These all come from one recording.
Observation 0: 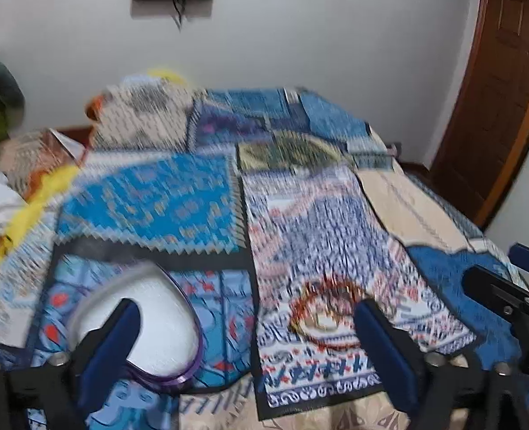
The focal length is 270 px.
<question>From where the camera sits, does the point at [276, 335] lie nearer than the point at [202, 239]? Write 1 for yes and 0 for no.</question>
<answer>1</answer>
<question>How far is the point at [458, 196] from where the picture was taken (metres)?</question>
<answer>1.689 m</answer>
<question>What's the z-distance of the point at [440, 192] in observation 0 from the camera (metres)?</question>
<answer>1.916 m</answer>
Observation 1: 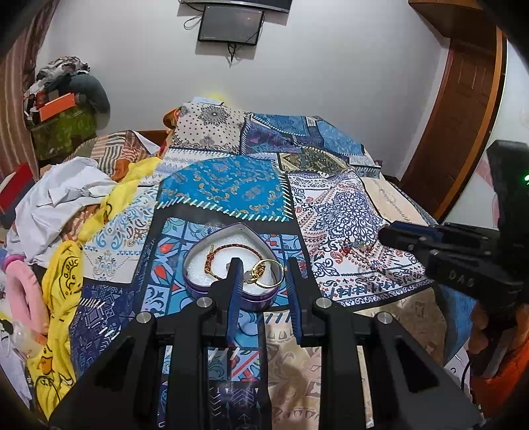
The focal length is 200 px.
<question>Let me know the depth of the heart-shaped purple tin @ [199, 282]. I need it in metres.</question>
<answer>0.185 m</answer>
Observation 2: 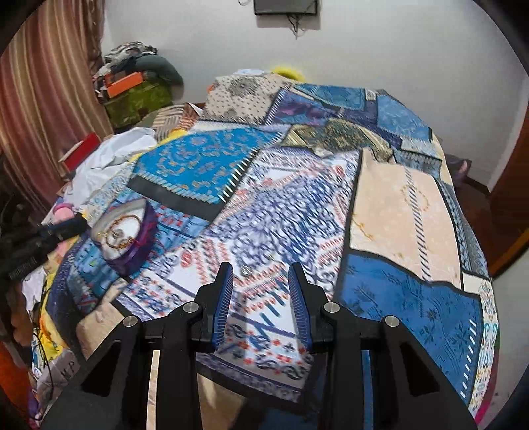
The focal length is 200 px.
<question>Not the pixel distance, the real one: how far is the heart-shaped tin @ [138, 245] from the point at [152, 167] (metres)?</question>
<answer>0.167 m</answer>
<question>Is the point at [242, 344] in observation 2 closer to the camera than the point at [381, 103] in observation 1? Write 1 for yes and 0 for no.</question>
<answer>1</answer>
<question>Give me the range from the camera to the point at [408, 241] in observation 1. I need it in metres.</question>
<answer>0.135 m</answer>
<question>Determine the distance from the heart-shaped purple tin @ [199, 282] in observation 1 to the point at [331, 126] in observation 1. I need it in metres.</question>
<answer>0.892 m</answer>
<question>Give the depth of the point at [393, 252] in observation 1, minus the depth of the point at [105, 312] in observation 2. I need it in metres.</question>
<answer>0.106 m</answer>
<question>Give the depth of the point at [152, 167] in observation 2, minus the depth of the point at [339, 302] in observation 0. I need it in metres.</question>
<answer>0.114 m</answer>
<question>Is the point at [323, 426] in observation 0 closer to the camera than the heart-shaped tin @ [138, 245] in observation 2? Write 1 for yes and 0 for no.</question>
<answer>1</answer>
